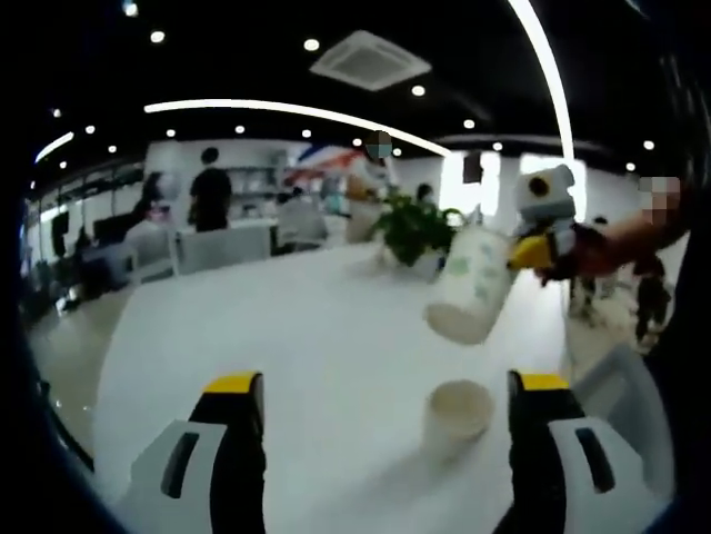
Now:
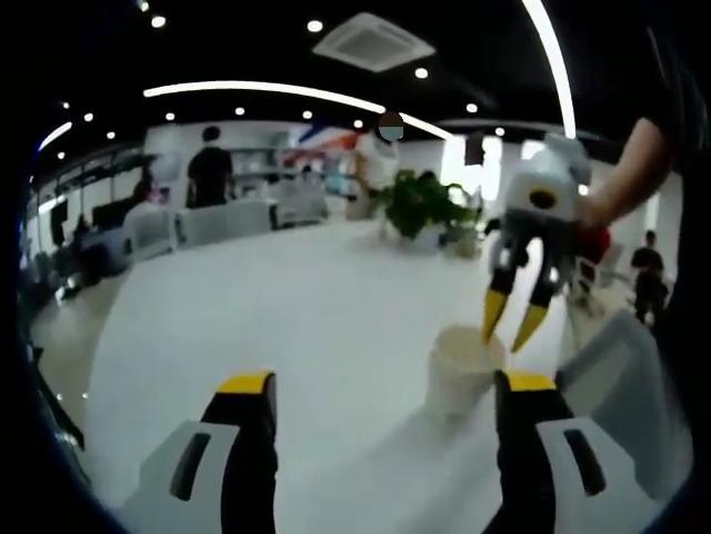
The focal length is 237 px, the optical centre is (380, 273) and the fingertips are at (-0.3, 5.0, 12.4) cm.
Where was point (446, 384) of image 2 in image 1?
[439, 437]
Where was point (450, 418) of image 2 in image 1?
[444, 461]
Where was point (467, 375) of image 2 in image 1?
[454, 435]
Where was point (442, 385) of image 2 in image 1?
[435, 437]
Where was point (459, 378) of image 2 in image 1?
[449, 434]
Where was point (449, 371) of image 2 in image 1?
[440, 427]
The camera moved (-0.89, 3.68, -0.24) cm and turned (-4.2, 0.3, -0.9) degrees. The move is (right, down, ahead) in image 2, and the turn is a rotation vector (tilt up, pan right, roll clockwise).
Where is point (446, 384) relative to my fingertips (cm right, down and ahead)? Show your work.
Same point in image 1: (439, 437)
Lens distortion: too large to triangulate
Estimated depth ≈ 19.4 cm
Right of the camera ≈ 6.1 cm
Down from the camera ≈ 10.2 cm
Offset = (right, down, depth) - fingertips = (6.1, 10.2, 19.4) - (-0.3, 5.0, 12.4) = (6.4, 5.2, 7.0) cm
Would closing now pinch that exact spot? no
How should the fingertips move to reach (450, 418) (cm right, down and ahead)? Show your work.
Same point in image 1: (444, 461)
Lens distortion: too large to triangulate
Estimated depth ≈ 23.2 cm
Right of the camera ≈ 8.2 cm
Down from the camera ≈ 17.1 cm
Offset = (right, down, depth) - fingertips = (8.2, 17.1, 23.2) - (-0.3, 5.0, 12.4) = (8.5, 12.1, 10.8) cm
Would closing now pinch that exact spot? no
